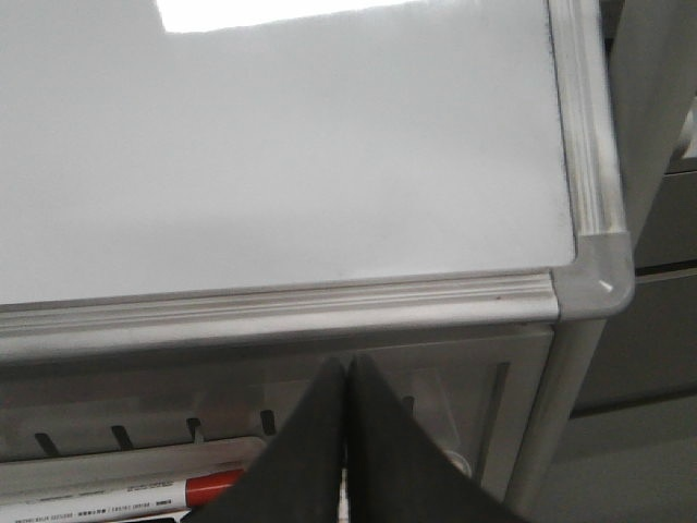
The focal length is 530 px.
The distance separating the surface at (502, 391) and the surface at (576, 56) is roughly 0.165 m.
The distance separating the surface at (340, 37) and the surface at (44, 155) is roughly 0.119 m.
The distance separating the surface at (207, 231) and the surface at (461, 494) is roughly 0.151 m.
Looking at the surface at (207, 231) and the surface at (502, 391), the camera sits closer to the surface at (207, 231).
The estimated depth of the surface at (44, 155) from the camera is 0.197 m.
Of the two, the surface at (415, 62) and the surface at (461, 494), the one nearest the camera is the surface at (461, 494).
